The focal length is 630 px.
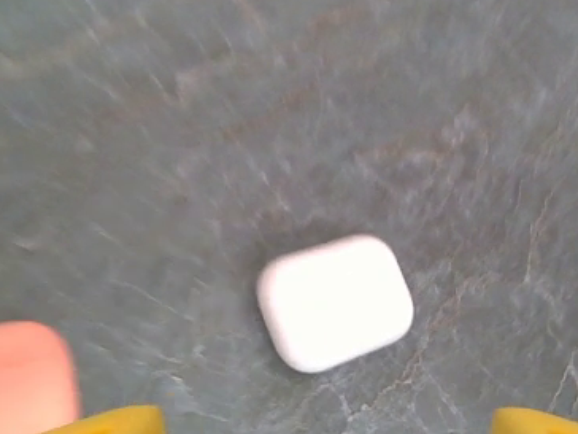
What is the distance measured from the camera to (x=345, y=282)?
9.27 inches

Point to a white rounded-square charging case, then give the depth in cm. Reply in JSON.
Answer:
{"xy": [335, 301], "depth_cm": 23.1}

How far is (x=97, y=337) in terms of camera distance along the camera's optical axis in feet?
0.72

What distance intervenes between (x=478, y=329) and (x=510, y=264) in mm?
40

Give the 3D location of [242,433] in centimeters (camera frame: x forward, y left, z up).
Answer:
(22.1, 1.6, -7.6)

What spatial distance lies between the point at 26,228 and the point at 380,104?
0.555 feet

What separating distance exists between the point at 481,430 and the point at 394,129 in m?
0.14

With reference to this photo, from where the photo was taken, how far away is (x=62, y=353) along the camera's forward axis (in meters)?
0.20

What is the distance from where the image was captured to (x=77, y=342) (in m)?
0.21

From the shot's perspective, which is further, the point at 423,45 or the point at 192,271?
the point at 423,45

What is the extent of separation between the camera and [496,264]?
28.8 cm

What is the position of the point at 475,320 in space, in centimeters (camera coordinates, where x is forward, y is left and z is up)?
(27.2, -8.2, -4.5)

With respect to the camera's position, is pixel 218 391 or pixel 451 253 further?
pixel 451 253

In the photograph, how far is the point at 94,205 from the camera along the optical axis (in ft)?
0.78

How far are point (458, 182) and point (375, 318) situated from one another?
0.326 ft

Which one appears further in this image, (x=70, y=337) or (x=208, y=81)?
(x=208, y=81)

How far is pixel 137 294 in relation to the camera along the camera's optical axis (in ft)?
0.75

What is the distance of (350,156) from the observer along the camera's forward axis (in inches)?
11.22
